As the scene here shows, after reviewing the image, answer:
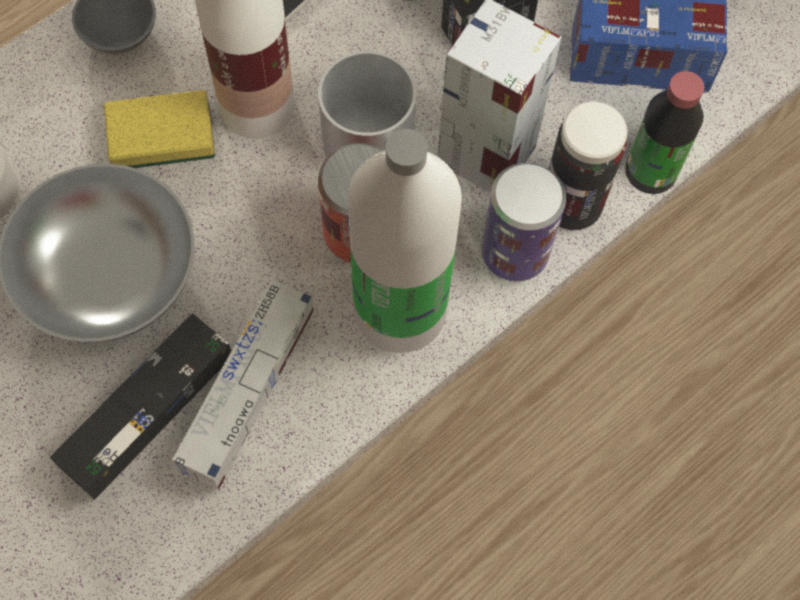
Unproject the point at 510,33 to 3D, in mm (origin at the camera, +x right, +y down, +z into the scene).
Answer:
(95, -228, 1075)

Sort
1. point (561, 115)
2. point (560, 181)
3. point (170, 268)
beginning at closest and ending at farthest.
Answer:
1. point (560, 181)
2. point (170, 268)
3. point (561, 115)

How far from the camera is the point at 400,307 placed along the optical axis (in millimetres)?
1065

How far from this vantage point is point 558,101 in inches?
50.22

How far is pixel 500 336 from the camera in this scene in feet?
3.913

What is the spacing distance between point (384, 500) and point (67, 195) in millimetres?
995

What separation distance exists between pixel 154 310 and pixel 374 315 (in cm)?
21.3

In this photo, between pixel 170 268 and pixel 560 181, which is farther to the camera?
pixel 170 268

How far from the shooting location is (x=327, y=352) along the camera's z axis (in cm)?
116.9

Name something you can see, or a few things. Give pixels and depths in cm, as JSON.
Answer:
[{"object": "box", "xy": [142, 406], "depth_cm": 111.0}]

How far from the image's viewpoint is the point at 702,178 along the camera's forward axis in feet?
7.475

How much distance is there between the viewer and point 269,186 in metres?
1.234

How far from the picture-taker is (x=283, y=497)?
1117mm

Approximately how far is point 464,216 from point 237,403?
0.961 feet

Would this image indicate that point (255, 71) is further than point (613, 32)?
No

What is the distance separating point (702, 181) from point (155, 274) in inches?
53.13

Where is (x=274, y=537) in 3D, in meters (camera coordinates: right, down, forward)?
(-0.202, 0.382, 2.020)

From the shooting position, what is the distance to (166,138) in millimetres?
1224
